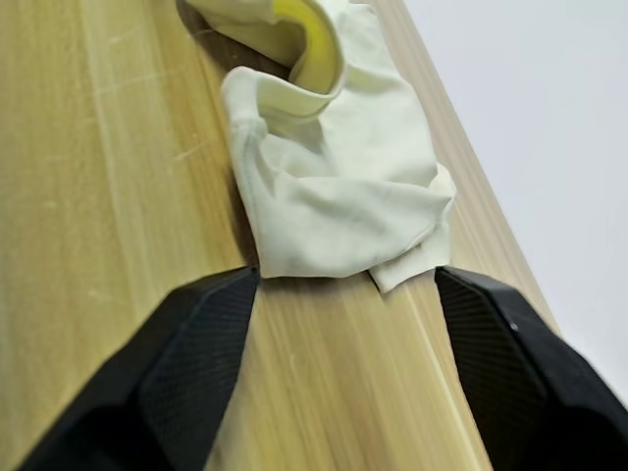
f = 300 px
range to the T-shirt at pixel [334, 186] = 131 mm
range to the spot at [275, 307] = 127 mm
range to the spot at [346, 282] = 155 mm
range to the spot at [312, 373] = 128 mm
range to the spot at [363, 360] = 145 mm
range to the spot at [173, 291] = 69 mm
